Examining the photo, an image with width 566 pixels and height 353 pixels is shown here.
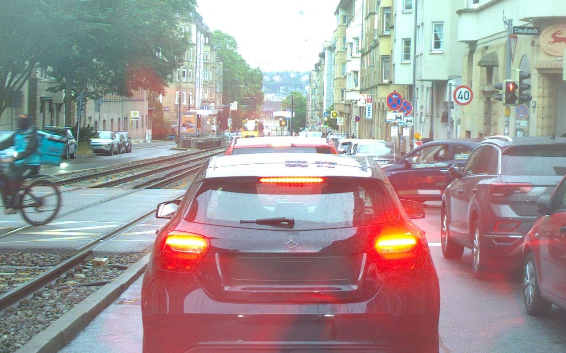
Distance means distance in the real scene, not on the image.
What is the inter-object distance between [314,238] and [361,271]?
1.06ft

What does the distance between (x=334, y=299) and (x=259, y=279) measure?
0.44 meters

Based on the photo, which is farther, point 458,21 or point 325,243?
point 458,21

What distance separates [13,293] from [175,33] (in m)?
64.5

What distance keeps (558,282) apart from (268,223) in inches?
164

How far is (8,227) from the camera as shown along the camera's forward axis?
20.5 m

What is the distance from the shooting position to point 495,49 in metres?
46.3

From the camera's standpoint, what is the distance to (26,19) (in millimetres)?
55091

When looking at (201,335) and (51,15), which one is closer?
(201,335)

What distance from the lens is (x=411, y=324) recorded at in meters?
7.58

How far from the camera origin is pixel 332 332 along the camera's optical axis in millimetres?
7525

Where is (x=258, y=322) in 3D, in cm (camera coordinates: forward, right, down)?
(752, -14, 81)

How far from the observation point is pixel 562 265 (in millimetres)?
10745

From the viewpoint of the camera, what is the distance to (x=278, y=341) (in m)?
7.56

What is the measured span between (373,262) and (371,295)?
7.3 inches

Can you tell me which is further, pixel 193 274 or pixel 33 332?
pixel 33 332

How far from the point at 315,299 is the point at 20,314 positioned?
5.15 meters

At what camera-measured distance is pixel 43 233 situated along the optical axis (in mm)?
19444

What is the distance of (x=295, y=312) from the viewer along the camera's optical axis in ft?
24.9

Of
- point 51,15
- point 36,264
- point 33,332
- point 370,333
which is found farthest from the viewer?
point 51,15

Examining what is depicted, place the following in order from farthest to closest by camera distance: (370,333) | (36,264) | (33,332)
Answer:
(36,264), (33,332), (370,333)

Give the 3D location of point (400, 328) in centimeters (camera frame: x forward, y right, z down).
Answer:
(751, 66, 85)

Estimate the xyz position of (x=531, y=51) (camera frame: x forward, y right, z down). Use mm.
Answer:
(38477, 7150, -3559)
